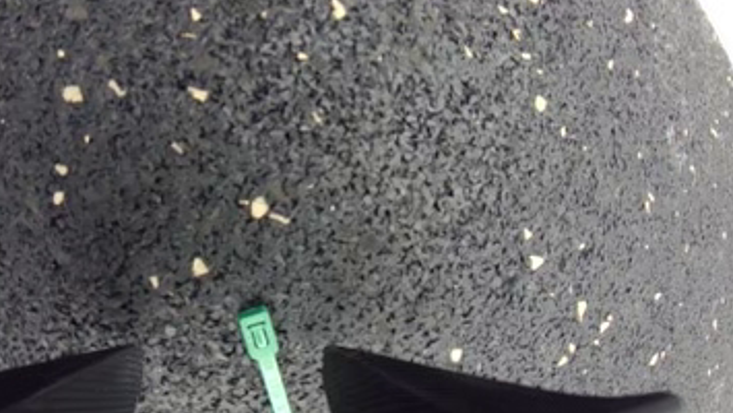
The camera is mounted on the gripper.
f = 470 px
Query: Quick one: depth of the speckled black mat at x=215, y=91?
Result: ~111 millimeters
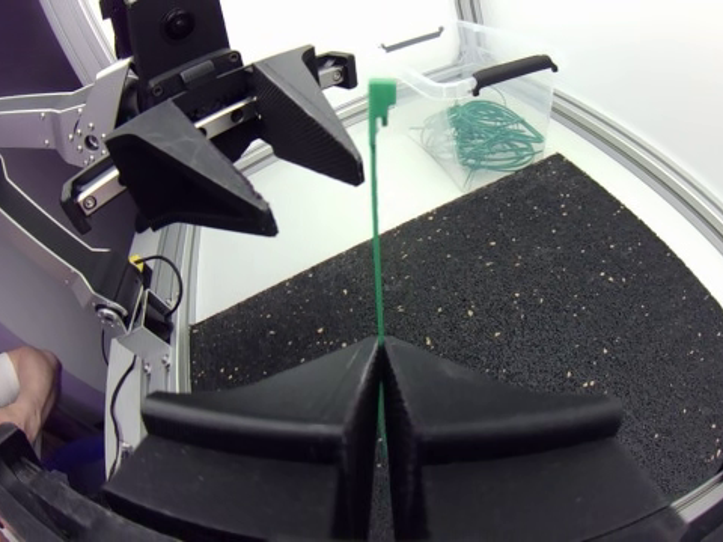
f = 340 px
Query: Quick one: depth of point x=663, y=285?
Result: ~256 millimeters
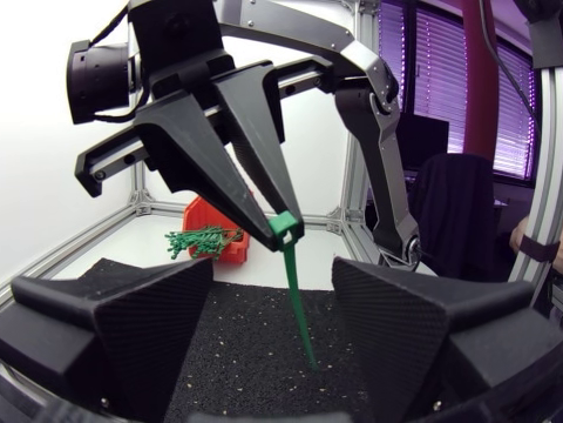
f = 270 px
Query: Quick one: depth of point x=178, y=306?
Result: ~72 millimeters
